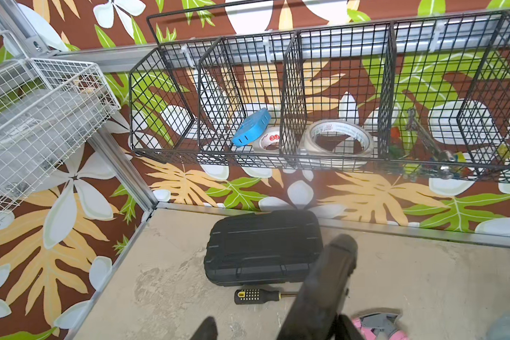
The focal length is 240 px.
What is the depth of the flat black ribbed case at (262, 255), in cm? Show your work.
Real size ~ 14.1 cm
Edges: (260, 214), (265, 284)
Apparent size = sqrt((265 - 260)**2 + (284 - 214)**2) = 70 px
Depth = focal length * real size / apparent size = 240 * 14.1 / 70 = 48.3 cm
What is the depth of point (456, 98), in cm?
35.8
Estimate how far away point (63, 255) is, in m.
0.544
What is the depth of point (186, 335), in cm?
48.4
